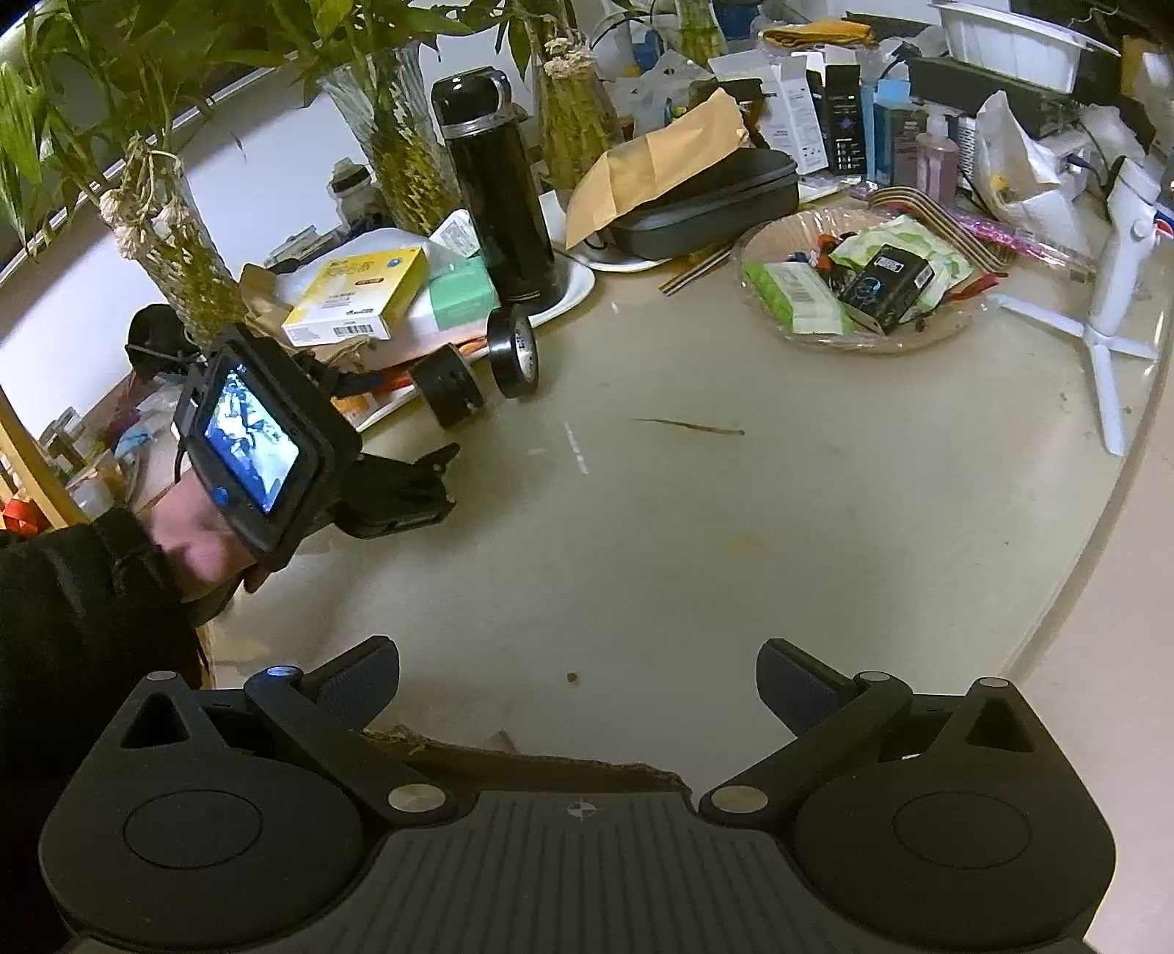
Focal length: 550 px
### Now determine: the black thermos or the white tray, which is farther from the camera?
The white tray

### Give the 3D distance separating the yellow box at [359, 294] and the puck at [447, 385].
Roughly 0.136 metres

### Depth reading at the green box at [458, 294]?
Roughly 0.448 metres

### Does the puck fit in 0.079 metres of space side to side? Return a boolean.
True

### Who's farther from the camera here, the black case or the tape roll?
The black case

